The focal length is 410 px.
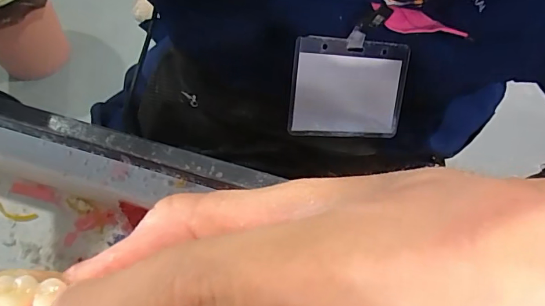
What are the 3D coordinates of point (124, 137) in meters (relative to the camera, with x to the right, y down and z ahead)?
(-0.101, -0.010, 0.280)

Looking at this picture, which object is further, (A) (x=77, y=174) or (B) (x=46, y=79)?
(B) (x=46, y=79)

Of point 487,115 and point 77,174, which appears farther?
point 487,115

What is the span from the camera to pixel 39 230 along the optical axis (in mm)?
332

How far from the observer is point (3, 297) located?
8.4cm

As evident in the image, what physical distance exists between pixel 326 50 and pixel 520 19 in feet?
0.451

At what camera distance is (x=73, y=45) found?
1358 millimetres

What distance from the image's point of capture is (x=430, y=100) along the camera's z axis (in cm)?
38.0

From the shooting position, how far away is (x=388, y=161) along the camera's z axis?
14.74 inches

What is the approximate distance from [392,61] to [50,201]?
0.314 meters

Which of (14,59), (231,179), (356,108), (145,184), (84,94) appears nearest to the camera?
(231,179)

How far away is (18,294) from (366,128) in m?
0.318

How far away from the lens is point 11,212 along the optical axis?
33.7 centimetres

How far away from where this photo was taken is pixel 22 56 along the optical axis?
1.233m

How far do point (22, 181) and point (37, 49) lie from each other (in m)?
1.097

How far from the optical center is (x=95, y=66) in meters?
1.408

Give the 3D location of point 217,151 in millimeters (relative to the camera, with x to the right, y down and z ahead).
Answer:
(-42, -1, 312)

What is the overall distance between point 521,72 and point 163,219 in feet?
0.843

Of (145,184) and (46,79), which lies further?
(46,79)

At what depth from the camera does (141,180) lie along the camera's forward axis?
318mm

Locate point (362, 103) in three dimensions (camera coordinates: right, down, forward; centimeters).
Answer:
(7.9, -4.4, 36.0)

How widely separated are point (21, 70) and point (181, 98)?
1085 mm

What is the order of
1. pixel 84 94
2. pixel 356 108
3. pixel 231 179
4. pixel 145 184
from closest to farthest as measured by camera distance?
pixel 231 179 < pixel 145 184 < pixel 356 108 < pixel 84 94
